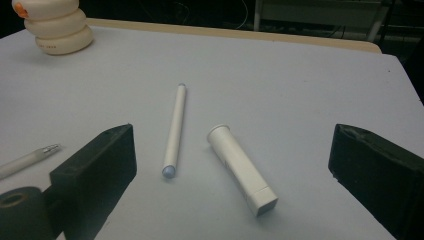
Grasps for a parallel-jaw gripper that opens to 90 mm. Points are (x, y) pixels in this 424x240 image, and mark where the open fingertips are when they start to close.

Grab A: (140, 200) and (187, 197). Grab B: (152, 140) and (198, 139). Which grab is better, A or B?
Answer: B

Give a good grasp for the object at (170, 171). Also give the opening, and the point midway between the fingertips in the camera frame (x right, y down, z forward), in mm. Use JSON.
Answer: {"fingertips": [[163, 123], [191, 122]], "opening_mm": 33, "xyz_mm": [-39, 3, 254]}

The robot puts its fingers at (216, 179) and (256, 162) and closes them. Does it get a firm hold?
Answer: Yes

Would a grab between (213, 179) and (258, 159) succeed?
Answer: Yes

